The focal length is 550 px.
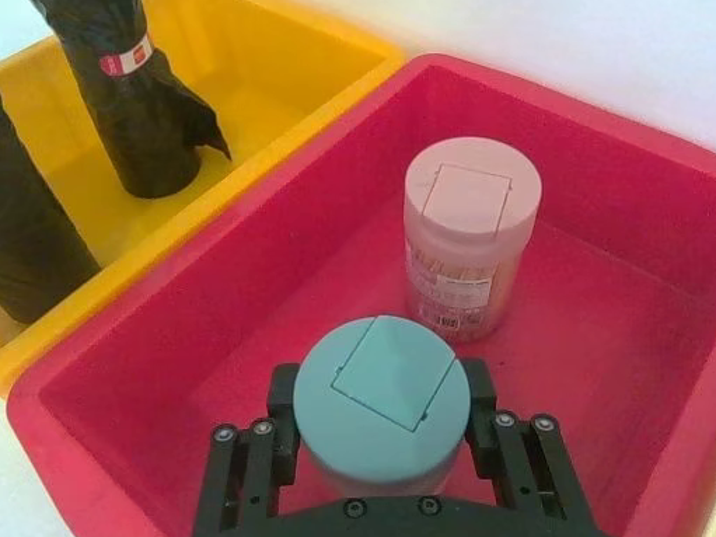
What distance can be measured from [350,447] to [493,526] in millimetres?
49

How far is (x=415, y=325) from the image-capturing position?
158 millimetres

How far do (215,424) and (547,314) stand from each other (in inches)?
6.21

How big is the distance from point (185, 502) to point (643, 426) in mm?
186

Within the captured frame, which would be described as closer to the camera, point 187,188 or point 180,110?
point 180,110

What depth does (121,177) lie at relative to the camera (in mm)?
309

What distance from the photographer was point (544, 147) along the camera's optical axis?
0.260 meters

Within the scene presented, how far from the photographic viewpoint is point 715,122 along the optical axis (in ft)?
0.738

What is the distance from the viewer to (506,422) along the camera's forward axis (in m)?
0.142

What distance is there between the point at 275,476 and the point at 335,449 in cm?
1.7

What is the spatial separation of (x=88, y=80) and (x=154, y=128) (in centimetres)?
3.8

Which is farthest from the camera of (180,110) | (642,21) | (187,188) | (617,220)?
(187,188)

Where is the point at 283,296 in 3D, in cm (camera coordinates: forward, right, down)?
(26.5, -3.6, 1.3)

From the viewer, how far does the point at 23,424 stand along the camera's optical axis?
16.8 centimetres

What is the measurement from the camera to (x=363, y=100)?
0.257 metres

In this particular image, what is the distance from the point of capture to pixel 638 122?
23.9 cm

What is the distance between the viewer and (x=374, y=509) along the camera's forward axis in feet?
0.340

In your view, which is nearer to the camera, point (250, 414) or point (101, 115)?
point (250, 414)

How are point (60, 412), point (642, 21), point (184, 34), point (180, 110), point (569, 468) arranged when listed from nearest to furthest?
point (569, 468) → point (60, 412) → point (642, 21) → point (180, 110) → point (184, 34)

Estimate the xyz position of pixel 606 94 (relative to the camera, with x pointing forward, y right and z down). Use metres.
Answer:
(0.248, 0.113, -0.079)

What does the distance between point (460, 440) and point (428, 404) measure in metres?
0.012

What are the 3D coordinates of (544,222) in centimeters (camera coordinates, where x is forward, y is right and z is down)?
(28.8, 9.8, -2.4)

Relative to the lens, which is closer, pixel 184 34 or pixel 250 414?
pixel 250 414
